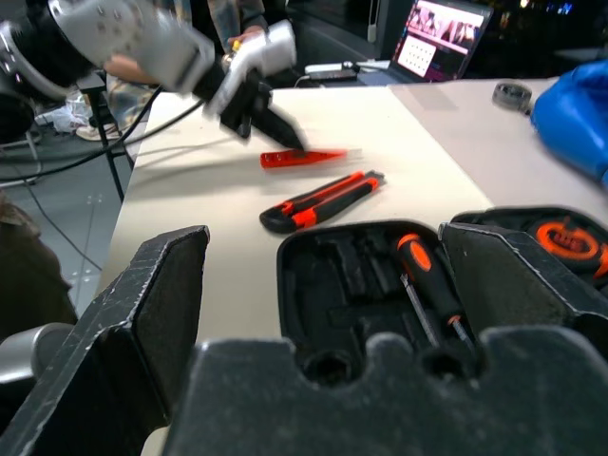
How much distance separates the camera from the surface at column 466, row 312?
9.0 centimeters

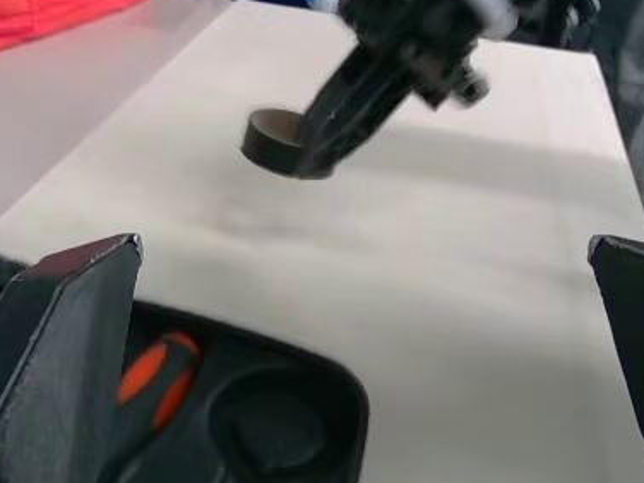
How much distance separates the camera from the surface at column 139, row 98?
52.0 centimeters

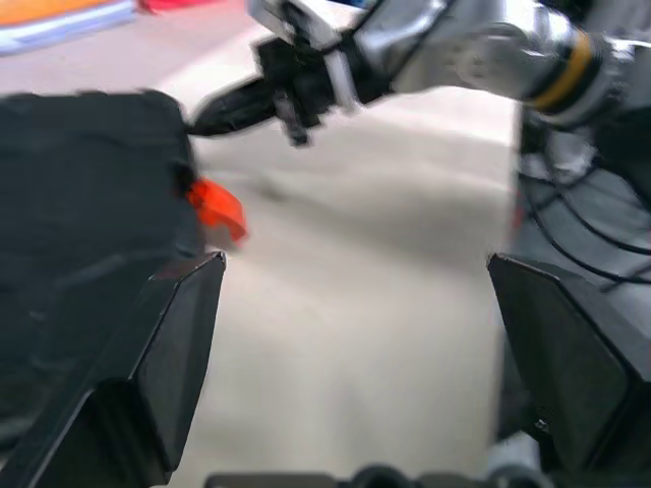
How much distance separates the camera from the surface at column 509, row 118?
45.2 centimeters

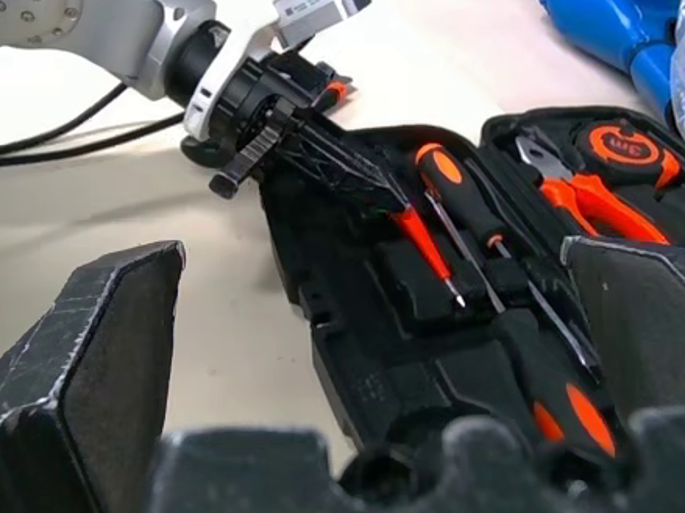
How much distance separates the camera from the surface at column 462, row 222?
34.4 centimeters

